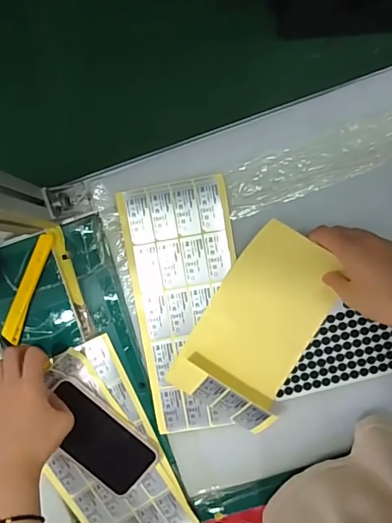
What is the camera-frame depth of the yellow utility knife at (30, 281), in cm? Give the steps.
Opposite edges: (47, 232), (7, 343)
Actual size across the view ≈ 13.7 cm
Apparent size = √((47 - 7)² + (343 - 232)²) = 118 px
Focal length ≈ 450 px
Distance = focal length × actual size / apparent size = 450 × 13.7 / 118 = 52.2 cm
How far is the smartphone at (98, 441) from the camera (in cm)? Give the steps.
Opposite edges: (50, 386), (147, 471)
Actual size across the view ≈ 15.2 cm
Apparent size = √((147 - 50)² + (471 - 386)²) = 129 px
Distance = focal length × actual size / apparent size = 450 × 15.2 / 129 = 53.0 cm
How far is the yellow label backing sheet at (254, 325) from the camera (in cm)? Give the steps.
Opposite edges: (312, 241), (213, 407)
Actual size across the view ≈ 21.0 cm
Apparent size = √((312 - 213)² + (407 - 241)²) = 193 px
Distance = focal length × actual size / apparent size = 450 × 21.0 / 193 = 49.0 cm
